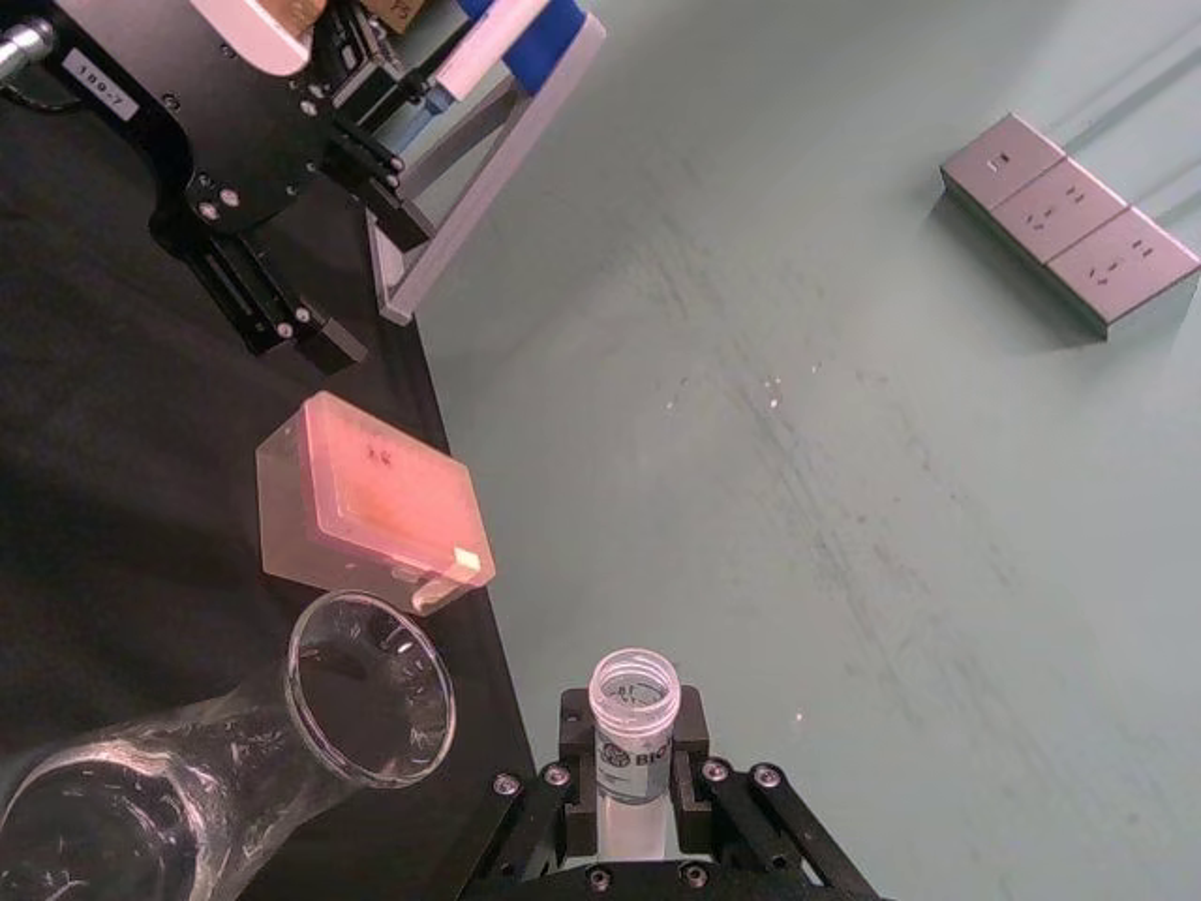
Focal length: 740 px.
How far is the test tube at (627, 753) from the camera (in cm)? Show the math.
Physical size ≈ 1.4 cm
Edge pixels: (597, 753), (670, 753)
Size in pixels = 670 − 597 = 73 px
Depth = focal length × physical size ÷ size in pixels = 740 × 1.4 ÷ 73 = 14.2 cm
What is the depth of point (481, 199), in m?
0.57
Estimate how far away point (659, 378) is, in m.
0.91
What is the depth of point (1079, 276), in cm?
66.8
